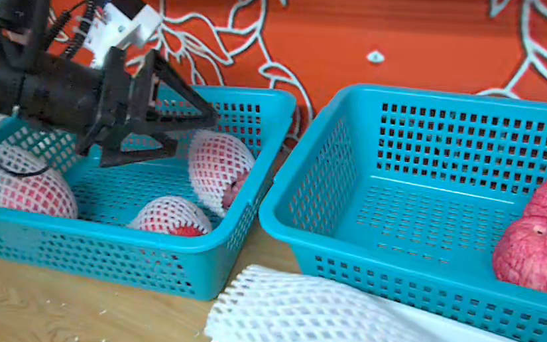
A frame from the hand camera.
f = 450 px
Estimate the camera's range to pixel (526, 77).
46.8 centimetres
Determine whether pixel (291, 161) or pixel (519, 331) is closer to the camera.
pixel (519, 331)
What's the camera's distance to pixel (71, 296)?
45.3 centimetres
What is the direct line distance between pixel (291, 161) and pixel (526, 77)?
26.6 centimetres
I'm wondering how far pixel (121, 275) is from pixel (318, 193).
21.0 centimetres
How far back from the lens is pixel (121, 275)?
43.9 centimetres
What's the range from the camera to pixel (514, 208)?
49.3 centimetres
